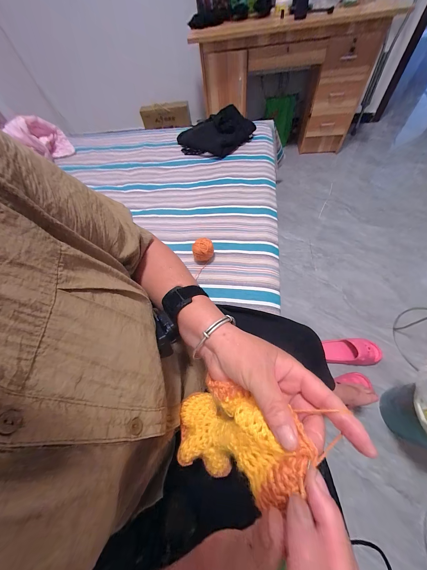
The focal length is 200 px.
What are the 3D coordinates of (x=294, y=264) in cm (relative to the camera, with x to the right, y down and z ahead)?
(48.4, -12.0, 118.1)

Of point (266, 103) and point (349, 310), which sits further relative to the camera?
point (266, 103)

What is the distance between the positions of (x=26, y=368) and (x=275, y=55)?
2.483 meters

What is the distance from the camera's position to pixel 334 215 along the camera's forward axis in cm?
142.7

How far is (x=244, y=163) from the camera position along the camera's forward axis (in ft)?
2.895

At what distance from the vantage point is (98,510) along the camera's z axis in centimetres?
14.3

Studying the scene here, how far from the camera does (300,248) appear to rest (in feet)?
4.044

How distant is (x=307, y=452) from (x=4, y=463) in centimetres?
20.2

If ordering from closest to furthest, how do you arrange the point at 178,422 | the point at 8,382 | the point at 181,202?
the point at 8,382 → the point at 178,422 → the point at 181,202

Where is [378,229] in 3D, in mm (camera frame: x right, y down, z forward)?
(1114, -372, 1337)

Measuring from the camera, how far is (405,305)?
41.07 inches

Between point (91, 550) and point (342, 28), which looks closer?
point (91, 550)

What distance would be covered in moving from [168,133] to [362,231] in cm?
139.4

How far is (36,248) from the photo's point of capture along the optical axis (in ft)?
0.498

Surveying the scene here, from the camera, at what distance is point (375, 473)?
0.739 metres

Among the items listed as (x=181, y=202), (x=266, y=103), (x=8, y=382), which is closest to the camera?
(x=8, y=382)

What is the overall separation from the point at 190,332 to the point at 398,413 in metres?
0.987

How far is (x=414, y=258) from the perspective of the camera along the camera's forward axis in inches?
45.88

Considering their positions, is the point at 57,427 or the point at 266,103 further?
the point at 266,103

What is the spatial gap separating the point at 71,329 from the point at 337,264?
1.323 meters

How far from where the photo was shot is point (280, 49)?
5.092 feet

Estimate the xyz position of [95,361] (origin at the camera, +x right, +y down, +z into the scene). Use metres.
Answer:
(-0.099, 0.064, 0.166)

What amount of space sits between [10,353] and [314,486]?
0.215m
